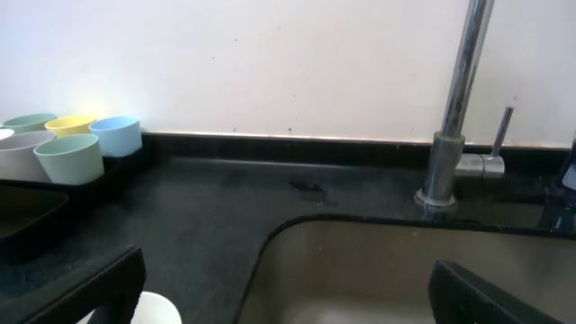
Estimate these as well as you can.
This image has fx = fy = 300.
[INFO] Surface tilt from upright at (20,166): 4°
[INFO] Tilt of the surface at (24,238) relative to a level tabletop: 85°
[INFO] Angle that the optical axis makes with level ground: 27°
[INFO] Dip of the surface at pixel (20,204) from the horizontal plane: 86°
